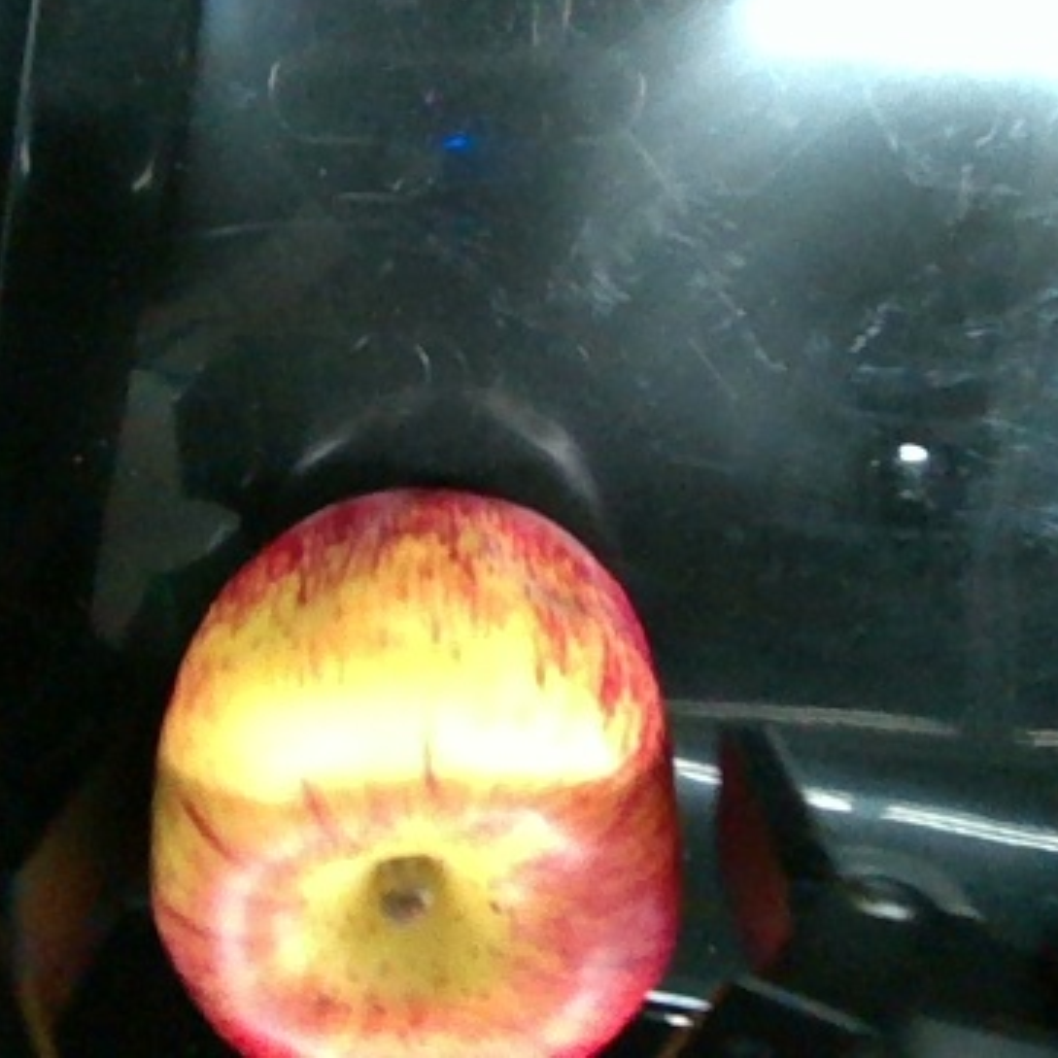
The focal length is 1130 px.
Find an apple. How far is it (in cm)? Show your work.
Pixel: (415, 797)
Edge pixels: (158, 773), (668, 773)
Apparent size = 668 − 158 = 510 px
True size ≈ 6.1 cm
Depth = focal length × true size ÷ apparent size = 1130 × 6.1 ÷ 510 = 13.5 cm
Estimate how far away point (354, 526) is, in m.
0.153
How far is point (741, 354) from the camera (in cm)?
18.0
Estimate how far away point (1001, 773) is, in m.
0.197
